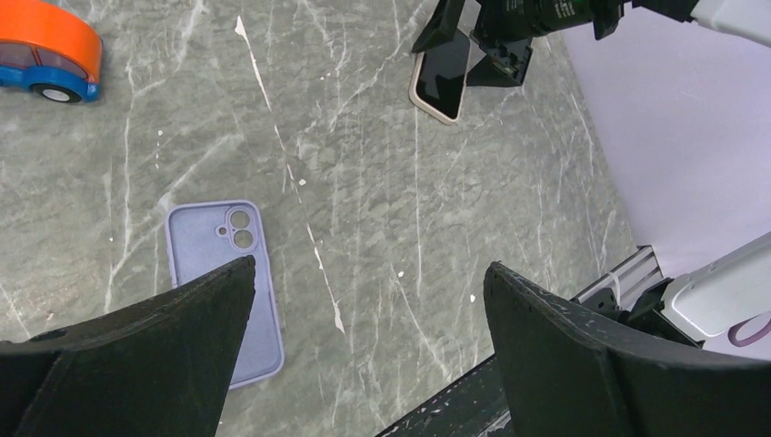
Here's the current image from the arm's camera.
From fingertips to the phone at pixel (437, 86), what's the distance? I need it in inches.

16.1

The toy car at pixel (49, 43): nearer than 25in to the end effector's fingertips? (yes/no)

Yes

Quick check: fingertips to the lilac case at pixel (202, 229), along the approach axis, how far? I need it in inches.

4.6

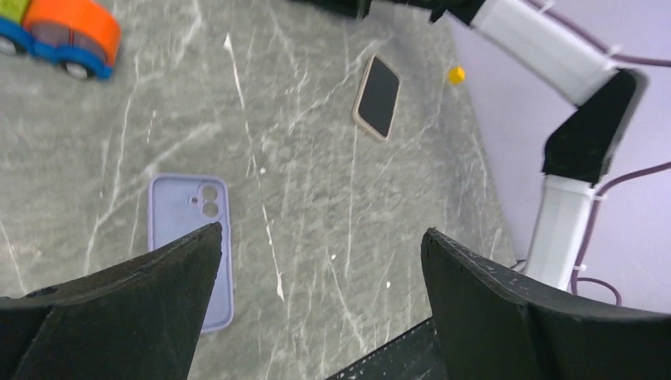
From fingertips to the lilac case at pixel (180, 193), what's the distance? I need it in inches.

9.5

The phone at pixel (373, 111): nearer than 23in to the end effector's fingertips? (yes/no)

Yes

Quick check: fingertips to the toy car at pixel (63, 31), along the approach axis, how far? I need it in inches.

7.3

